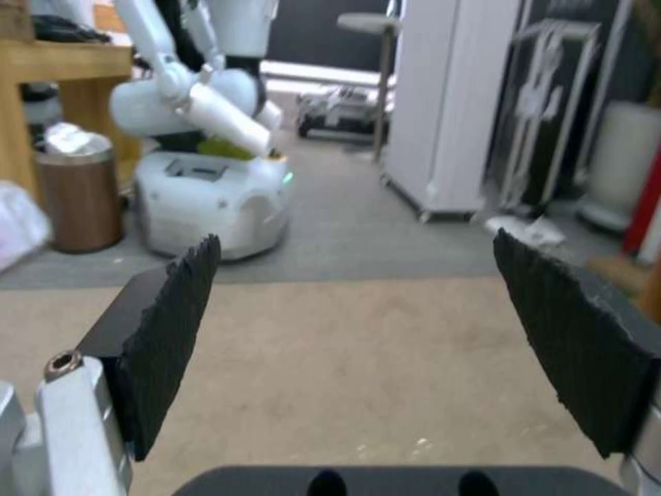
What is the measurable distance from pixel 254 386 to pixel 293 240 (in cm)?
69.0

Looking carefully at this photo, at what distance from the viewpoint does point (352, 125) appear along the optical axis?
126.03 inches

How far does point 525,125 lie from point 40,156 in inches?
81.16

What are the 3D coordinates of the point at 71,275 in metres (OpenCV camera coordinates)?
(-0.810, 0.063, 1.055)

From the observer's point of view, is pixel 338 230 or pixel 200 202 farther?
pixel 338 230

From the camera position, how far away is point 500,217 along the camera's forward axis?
6.023 ft

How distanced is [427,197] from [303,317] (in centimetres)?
94.8

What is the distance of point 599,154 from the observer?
1784mm

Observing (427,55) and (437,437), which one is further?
(427,55)

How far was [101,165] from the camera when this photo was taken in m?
1.156

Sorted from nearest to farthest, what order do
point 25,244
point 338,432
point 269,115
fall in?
point 338,432, point 25,244, point 269,115

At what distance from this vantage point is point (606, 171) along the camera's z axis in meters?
1.747

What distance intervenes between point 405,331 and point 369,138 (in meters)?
2.452

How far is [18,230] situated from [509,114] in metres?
2.243

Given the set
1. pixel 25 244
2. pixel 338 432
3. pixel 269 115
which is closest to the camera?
pixel 338 432

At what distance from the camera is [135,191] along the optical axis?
3.914ft

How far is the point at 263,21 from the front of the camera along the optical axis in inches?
46.98

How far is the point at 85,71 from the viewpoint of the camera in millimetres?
1392

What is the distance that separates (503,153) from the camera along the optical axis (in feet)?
6.471

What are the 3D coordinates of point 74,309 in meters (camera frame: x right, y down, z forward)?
(-0.700, 0.126, 0.921)

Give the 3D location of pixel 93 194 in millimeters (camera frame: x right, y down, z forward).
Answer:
(-806, -138, 1144)

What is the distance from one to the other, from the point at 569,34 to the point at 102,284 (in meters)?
2.035

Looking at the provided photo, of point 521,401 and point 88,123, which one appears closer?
point 521,401
